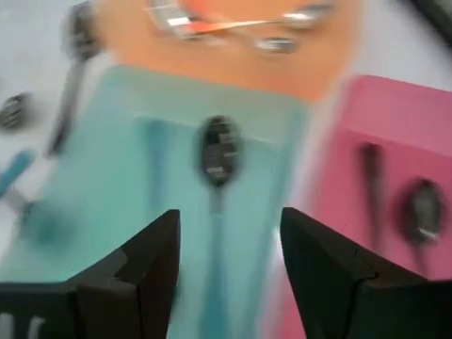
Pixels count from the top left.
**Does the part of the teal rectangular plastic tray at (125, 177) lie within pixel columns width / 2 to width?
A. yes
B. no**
B

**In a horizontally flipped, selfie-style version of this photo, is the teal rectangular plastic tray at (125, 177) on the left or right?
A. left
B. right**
B

